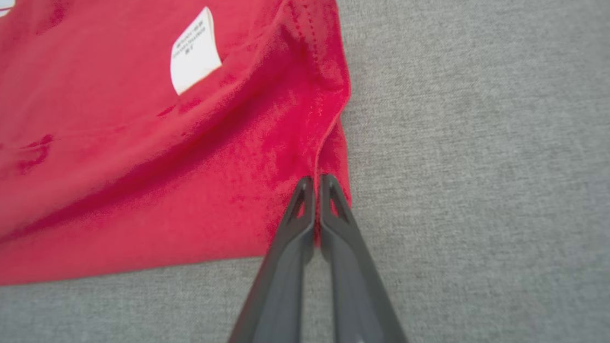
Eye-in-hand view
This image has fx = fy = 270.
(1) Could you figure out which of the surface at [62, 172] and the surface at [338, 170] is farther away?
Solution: Looking at the surface at [62, 172] and the surface at [338, 170], the one further back is the surface at [62, 172].
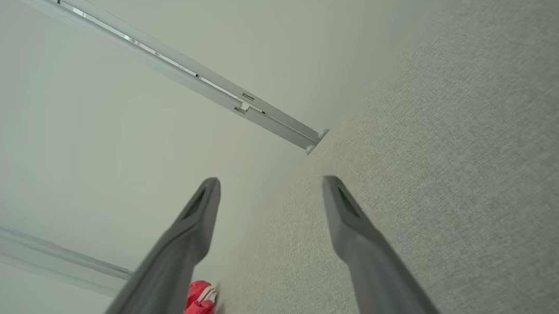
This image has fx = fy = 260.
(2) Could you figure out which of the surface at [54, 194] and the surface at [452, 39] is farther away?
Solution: Looking at the surface at [54, 194] and the surface at [452, 39], the one further back is the surface at [54, 194].
